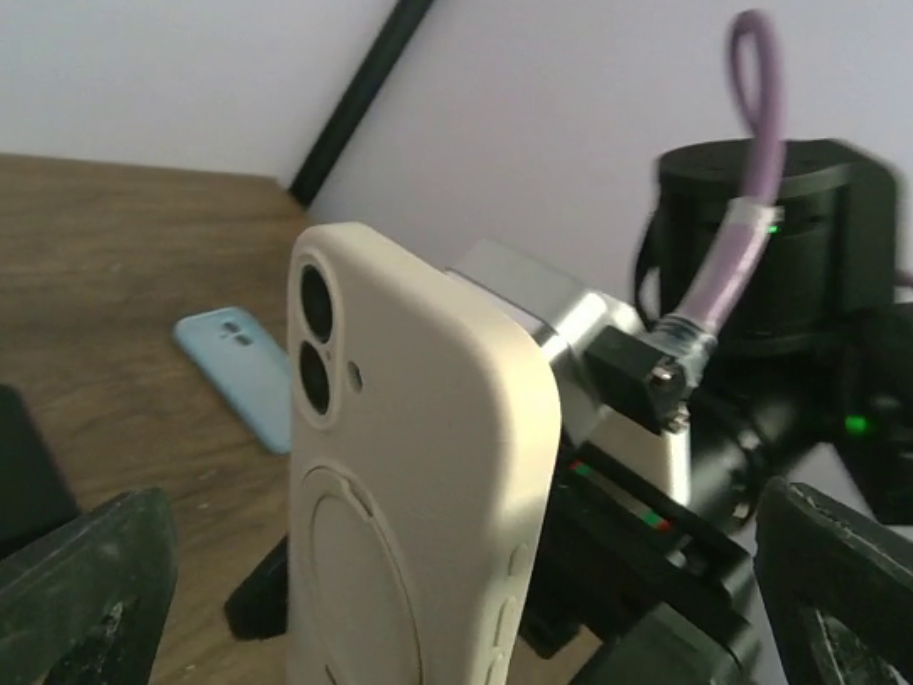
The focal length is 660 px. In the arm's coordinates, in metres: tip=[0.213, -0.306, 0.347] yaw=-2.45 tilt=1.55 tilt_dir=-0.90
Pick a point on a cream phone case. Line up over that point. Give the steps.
Cream phone case: pixel (421, 500)
Where the gripper would land: below the image
Error right in the image: about 0.002 m
Error up in the image: about 0.019 m
Image right, in the arm's axes = (cos(yaw), sin(yaw)) = (cos(-2.45), sin(-2.45)) = (-0.770, -0.638)
Image up, in the arm's axes = (-sin(yaw), cos(yaw)) = (0.638, -0.770)
Move = error right * image right + error up * image up = 0.002 * (-0.770, -0.638) + 0.019 * (0.638, -0.770) = (0.011, -0.016) m
Target = tip + move = (0.213, -0.306) + (0.011, -0.016) = (0.224, -0.322) m
Distance to move = sqrt(0.011^2 + (-0.016)^2) = 0.019 m
Lined up before moving (within 0.02 m)? 0.019 < 0.02, so yes
